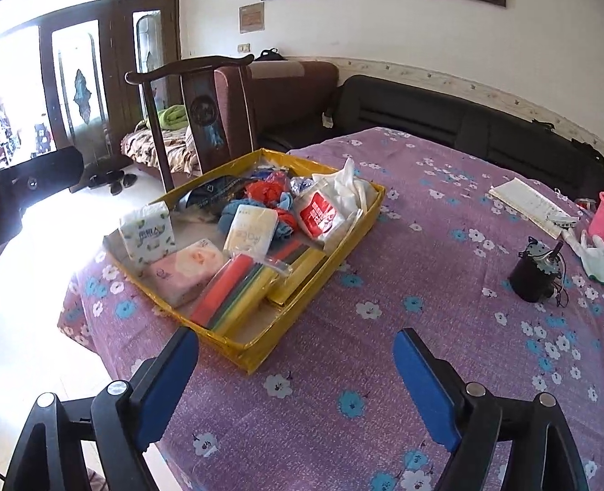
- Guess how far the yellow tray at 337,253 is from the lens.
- 287 mm
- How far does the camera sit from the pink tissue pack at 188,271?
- 259 mm
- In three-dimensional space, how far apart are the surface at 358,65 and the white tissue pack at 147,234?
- 1997 mm
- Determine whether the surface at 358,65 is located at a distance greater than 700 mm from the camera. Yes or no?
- Yes
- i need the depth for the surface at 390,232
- 377 mm
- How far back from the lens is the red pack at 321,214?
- 328 mm
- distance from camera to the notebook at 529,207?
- 462 mm
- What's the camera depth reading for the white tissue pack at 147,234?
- 251 mm
